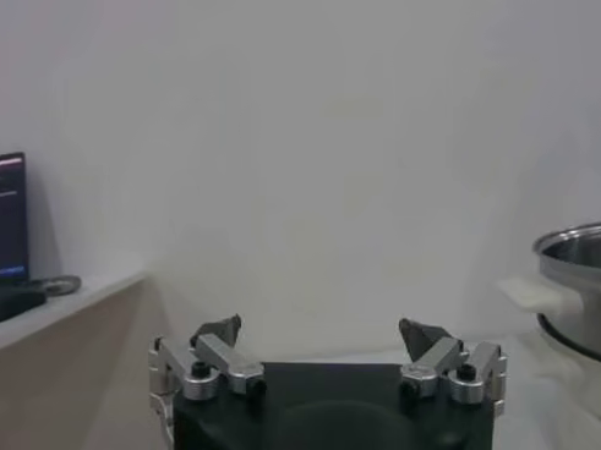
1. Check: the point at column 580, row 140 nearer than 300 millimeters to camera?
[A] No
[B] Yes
[A]
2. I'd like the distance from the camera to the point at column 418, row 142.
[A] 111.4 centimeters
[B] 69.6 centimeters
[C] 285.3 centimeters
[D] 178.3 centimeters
[B]
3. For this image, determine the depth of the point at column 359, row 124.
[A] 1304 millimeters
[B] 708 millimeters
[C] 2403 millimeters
[B]
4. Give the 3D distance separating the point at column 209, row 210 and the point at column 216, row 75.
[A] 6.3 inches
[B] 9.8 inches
[B]
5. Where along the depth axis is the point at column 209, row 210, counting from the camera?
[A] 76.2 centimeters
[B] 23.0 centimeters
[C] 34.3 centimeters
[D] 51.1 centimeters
[A]
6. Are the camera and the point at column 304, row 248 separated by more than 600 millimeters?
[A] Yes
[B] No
[A]
